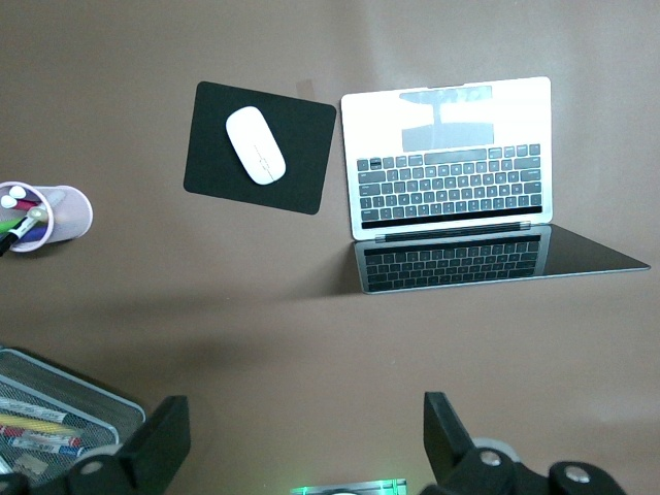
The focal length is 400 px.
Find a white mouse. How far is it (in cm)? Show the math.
Location: (251, 136)
Edge pixels: (237, 110), (273, 181)
Size in the image = √((273 - 237)² + (181 - 110)²) = 80 px
True size ≈ 11.3 cm
Depth = focal length × true size / size in the image = 400 × 11.3 / 80 = 56.5 cm
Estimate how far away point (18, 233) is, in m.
0.50
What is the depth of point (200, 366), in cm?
63.8
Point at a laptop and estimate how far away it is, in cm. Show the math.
Location: (450, 164)
Edge pixels: (349, 194), (551, 175)
Size in the image = √((551 - 349)² + (194 - 175)²) = 203 px
True size ≈ 30.2 cm
Depth = focal length × true size / size in the image = 400 × 30.2 / 203 = 59.5 cm
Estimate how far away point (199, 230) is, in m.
0.61
